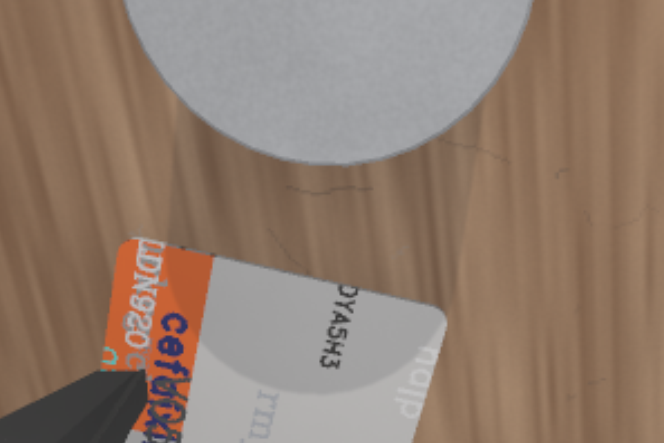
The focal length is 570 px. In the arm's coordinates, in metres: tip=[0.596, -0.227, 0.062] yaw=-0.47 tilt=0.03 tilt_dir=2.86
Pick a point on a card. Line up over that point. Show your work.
Card: pixel (255, 419)
Going straight down, the gripper lands at: (447, 354)
Offset right in the image ≈ -0.032 m
Offset up in the image ≈ -0.012 m
Image right, in the arm's axes = (cos(yaw), sin(yaw)) = (cos(-0.47), sin(-0.47)) = (0.892, -0.453)
Image up, in the arm's axes = (-sin(yaw), cos(yaw)) = (0.453, 0.892)
Move = offset right * image right + offset up * image up = -0.032 * (0.892, -0.453) + (-0.012) * (0.453, 0.892) = (-0.034, 0.004) m
Target = tip + move = (0.596, -0.227) + (-0.034, 0.004) = (0.562, -0.223) m
Length of the move = sqrt((-0.034)^2 + 0.004^2) = 0.034 m
Lined up before moving (within 0.02 m)? 0.034 >= 0.02, so no
